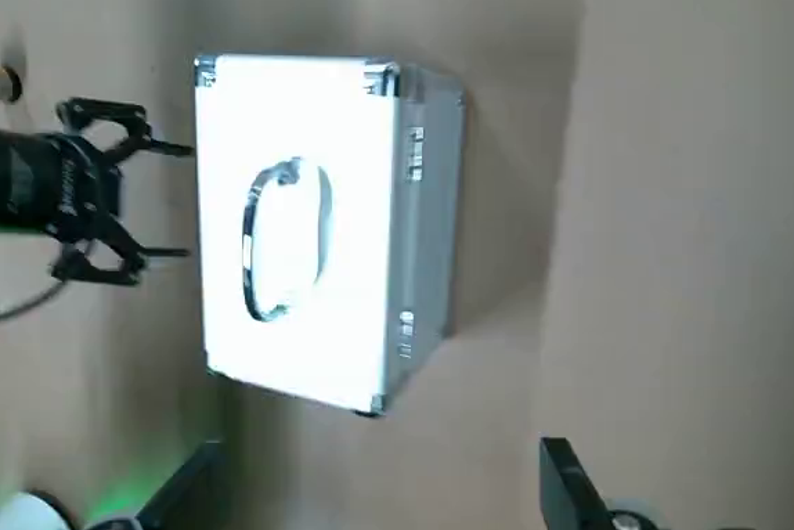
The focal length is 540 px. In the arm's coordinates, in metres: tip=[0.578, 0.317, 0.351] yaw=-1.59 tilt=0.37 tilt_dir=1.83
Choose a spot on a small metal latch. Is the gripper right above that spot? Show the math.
Small metal latch: at (418, 133)
Going straight down, the gripper lands at: (546, 238)
Error right in the picture ≈ -0.076 m
Error up in the picture ≈ 0.091 m
Picture right, in the arm's axes = (cos(yaw), sin(yaw)) = (cos(-1.59), sin(-1.59)) = (-0.019, -1.000)
Picture up, in the arm's axes = (-sin(yaw), cos(yaw)) = (1.000, -0.019)
Move = error right * picture right + error up * picture up = -0.076 * (-0.019, -1.000) + 0.091 * (1.000, -0.019) = (0.092, 0.074) m
Target = tip + move = (0.578, 0.317) + (0.092, 0.074) = (0.670, 0.391) m
Length of the move = sqrt(0.092^2 + 0.074^2) = 0.118 m
Lined up (within 0.02 m)? 0.118 >= 0.02, so no
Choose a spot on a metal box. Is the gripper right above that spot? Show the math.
Metal box: at (328, 157)
Going straight down, the gripper lands at: (546, 238)
Error right in the picture ≈ -0.122 m
Error up in the picture ≈ 0.076 m
Picture right, in the arm's axes = (cos(yaw), sin(yaw)) = (cos(-1.59), sin(-1.59)) = (-0.019, -1.000)
Picture up, in the arm's axes = (-sin(yaw), cos(yaw)) = (1.000, -0.019)
Move = error right * picture right + error up * picture up = -0.122 * (-0.019, -1.000) + 0.076 * (1.000, -0.019) = (0.078, 0.121) m
Target = tip + move = (0.578, 0.317) + (0.078, 0.121) = (0.656, 0.438) m
Length of the move = sqrt(0.078^2 + 0.121^2) = 0.144 m
Lined up (within 0.02 m)? 0.144 >= 0.02, so no
